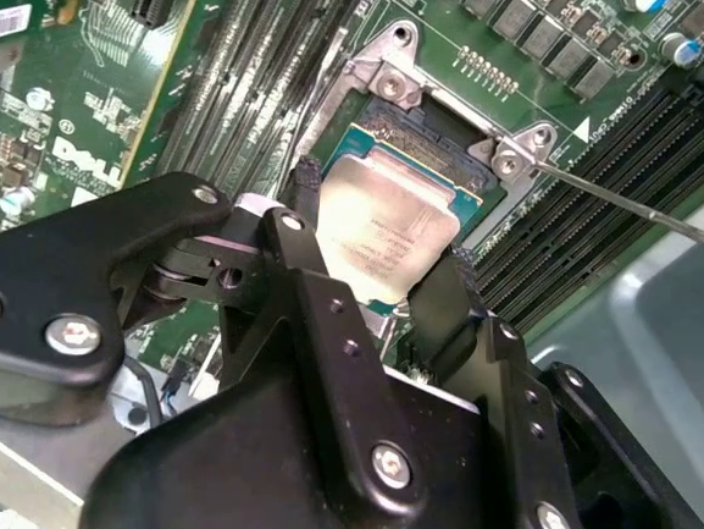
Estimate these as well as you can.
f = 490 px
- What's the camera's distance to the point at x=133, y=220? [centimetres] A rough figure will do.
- 8 cm
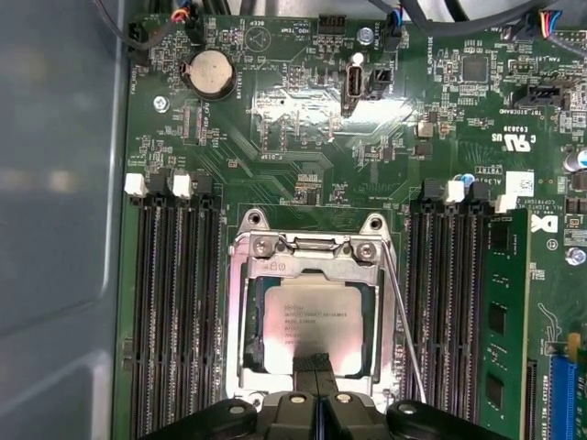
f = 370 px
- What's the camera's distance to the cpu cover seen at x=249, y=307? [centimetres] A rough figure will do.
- 17 cm
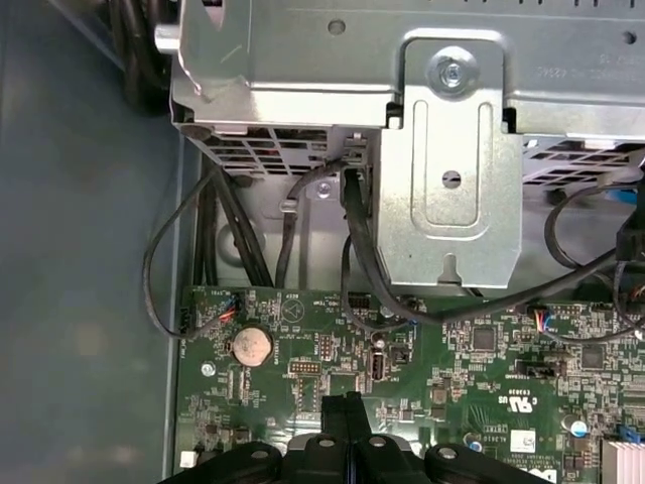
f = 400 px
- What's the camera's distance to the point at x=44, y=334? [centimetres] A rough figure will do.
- 12 cm
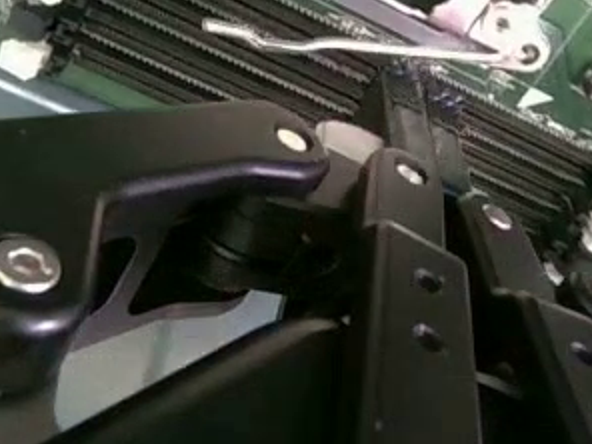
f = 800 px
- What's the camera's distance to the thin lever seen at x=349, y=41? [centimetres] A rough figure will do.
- 19 cm
